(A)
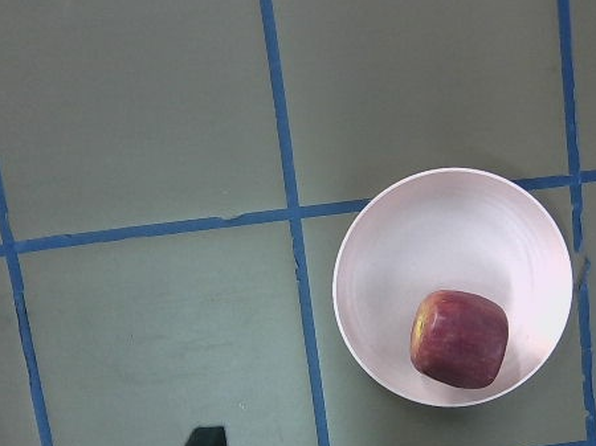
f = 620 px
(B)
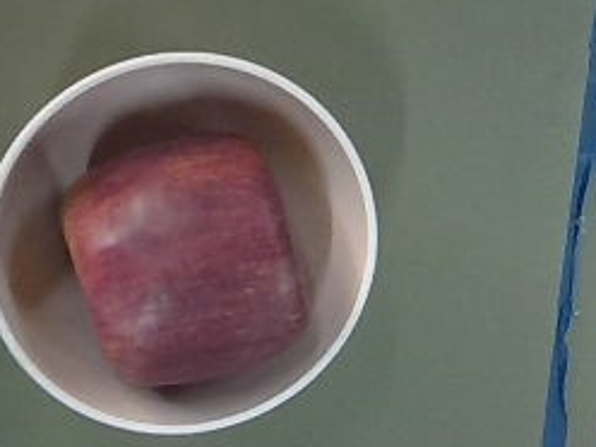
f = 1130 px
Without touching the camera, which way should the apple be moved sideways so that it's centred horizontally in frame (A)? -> left
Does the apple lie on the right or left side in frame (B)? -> left
